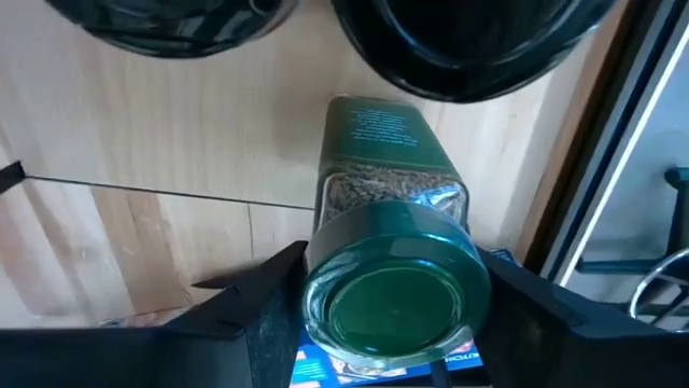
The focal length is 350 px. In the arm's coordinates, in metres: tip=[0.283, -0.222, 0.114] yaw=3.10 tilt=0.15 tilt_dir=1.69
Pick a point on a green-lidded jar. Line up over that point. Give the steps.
Green-lidded jar: pixel (393, 292)
Where the gripper would land: (384, 255)
Offset right in the image ≈ -0.002 m
Offset up in the image ≈ 0.015 m, ignoring height (the point only appears below the landing spot because of the viewpoint)
Image right, in the arm's axes = (cos(yaw), sin(yaw)) = (cos(3.10), sin(3.10)) = (-0.999, 0.042)
Image up, in the arm's axes = (-sin(yaw), cos(yaw)) = (-0.042, -0.999)
Move = offset right × image right + offset up × image up = -0.002 × (-0.999, 0.042) + 0.015 × (-0.042, -0.999) = (0.001, -0.015) m
New position = tip + move = (0.283, -0.222) + (0.001, -0.015) = (0.284, -0.237) m
Distance to move = √(0.001² + (-0.015)²) = 0.015 m
Lined up to begin with (within 0.02 m)? 0.015 < 0.02, so yes
